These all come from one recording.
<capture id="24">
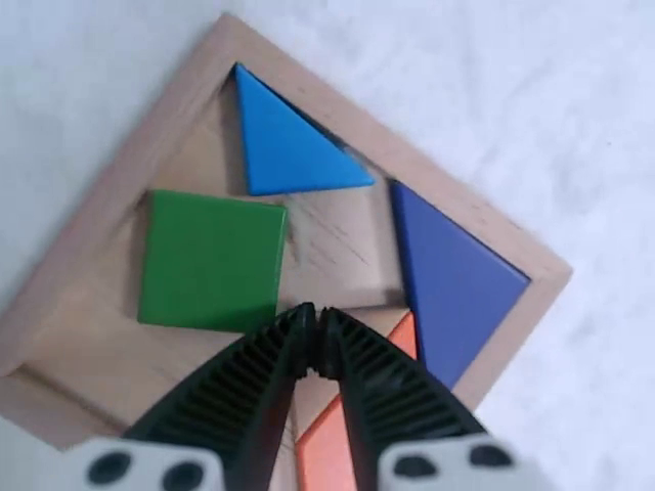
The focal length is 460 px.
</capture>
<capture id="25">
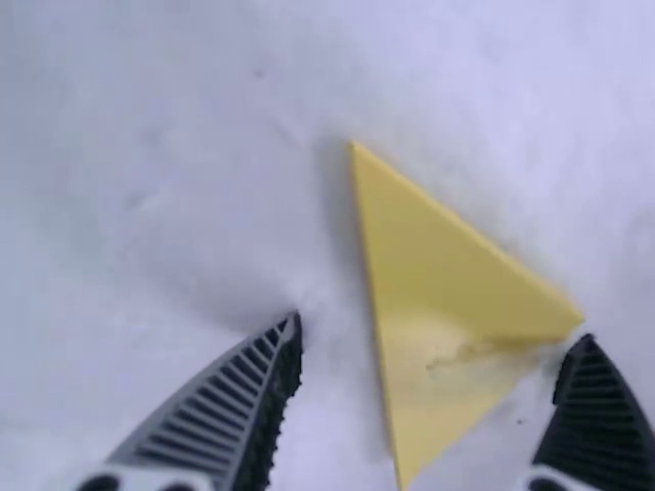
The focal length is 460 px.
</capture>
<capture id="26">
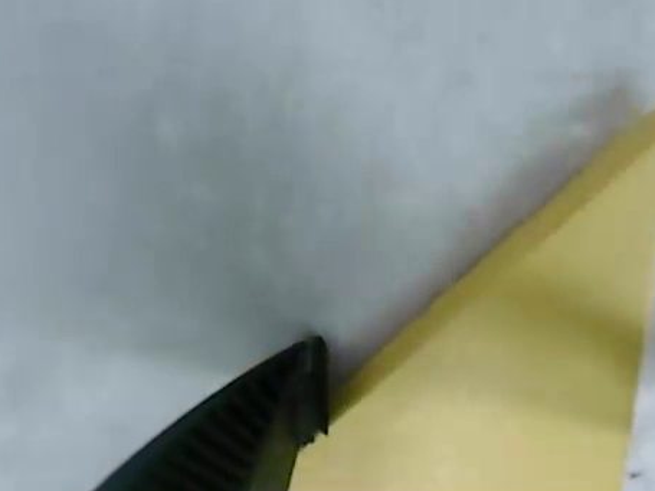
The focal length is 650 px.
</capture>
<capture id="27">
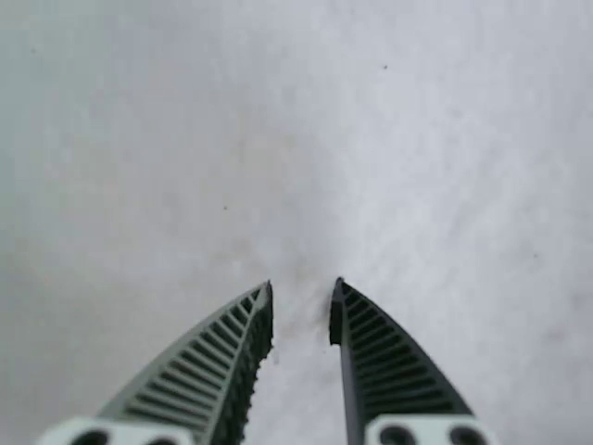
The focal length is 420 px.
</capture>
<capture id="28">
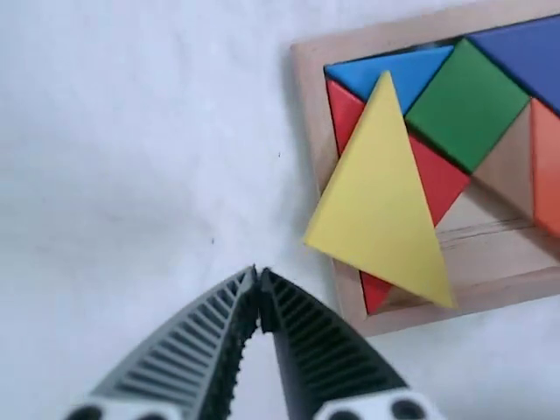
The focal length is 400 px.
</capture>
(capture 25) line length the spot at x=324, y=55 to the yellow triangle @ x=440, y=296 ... 6.4 cm
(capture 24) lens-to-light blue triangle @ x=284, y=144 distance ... 12.7 cm
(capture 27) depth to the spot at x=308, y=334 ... 13.3 cm
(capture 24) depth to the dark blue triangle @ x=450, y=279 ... 13.2 cm
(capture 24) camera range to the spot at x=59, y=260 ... 13.0 cm
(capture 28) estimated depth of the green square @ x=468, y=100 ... 13.6 cm
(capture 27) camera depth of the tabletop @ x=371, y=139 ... 12.0 cm
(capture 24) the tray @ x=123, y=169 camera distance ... 13.0 cm
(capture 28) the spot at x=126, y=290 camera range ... 16.0 cm
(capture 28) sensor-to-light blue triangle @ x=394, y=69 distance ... 13.4 cm
